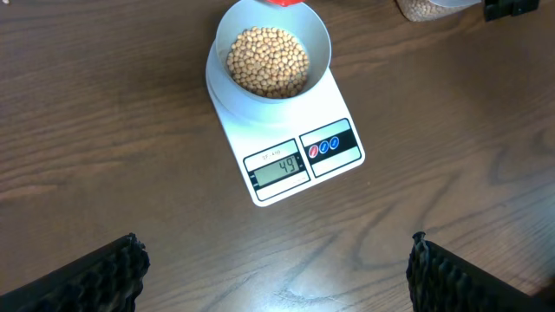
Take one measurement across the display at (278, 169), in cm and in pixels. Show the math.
Real size ≈ 5.2 cm
Edge pixels: (257, 179), (297, 162)
Apparent size = √((297 - 257)² + (179 - 162)²) = 43 px
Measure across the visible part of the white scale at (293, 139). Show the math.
Real size ≈ 15.1 cm
Edge pixels: (225, 131), (337, 86)
Apparent size = √((337 - 225)² + (131 - 86)²) = 121 px
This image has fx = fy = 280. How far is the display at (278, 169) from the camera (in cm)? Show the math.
Depth = focal length × real size / apparent size = 280 × 5.2 / 43 = 33.9 cm
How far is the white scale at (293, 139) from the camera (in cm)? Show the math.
Depth = focal length × real size / apparent size = 280 × 15.1 / 121 = 34.9 cm
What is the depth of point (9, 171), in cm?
30.8
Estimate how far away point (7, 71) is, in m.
0.323
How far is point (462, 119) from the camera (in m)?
0.406
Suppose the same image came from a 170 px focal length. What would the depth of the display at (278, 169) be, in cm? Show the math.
Depth = focal length × real size / apparent size = 170 × 5.2 / 43 = 20.6 cm
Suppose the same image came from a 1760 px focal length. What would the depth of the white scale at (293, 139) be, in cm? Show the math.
Depth = focal length × real size / apparent size = 1760 × 15.1 / 121 = 219.6 cm
